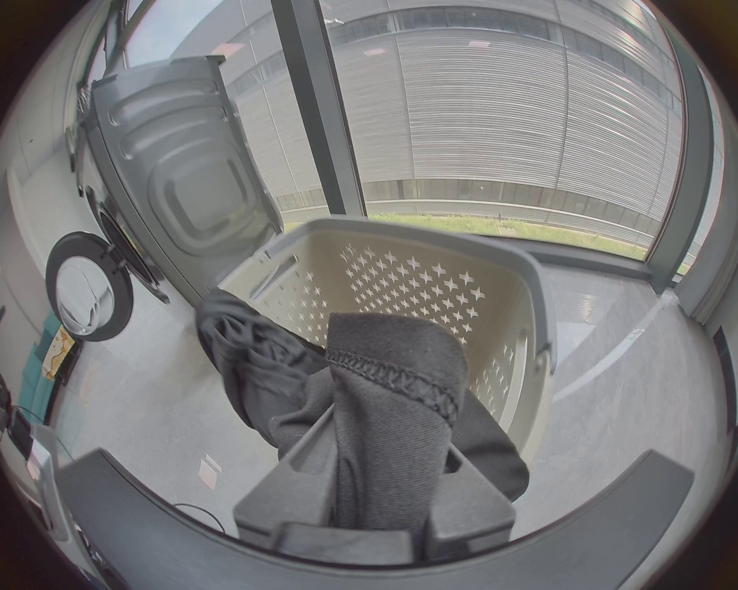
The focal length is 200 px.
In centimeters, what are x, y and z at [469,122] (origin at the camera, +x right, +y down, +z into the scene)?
(31.1, -53.3, 45.7)

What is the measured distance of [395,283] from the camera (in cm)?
32.6

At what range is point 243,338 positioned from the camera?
0.17m

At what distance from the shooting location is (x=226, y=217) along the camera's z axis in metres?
0.44

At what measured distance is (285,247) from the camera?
344 millimetres

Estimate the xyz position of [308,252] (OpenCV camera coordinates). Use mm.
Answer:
(-114, -79, 364)

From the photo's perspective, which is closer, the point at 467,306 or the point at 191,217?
the point at 467,306

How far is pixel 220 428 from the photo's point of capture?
423 millimetres

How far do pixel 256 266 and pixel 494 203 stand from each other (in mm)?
789

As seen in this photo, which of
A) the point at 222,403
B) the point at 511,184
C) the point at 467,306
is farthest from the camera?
the point at 511,184

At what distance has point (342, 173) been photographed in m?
0.62

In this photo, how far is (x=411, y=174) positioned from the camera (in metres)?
0.65

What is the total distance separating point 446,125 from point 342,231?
54.7cm

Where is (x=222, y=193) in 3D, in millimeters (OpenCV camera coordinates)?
(-376, -262, 408)

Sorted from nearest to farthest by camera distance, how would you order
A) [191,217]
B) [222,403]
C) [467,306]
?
[467,306] < [191,217] < [222,403]

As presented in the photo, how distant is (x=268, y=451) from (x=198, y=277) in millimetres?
454

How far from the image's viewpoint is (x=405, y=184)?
693 mm

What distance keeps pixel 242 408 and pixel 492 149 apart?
33.68 inches

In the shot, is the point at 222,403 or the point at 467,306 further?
the point at 222,403

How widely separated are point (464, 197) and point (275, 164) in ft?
2.58

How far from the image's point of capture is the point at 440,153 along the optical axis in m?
0.56

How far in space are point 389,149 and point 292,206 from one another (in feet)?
1.66
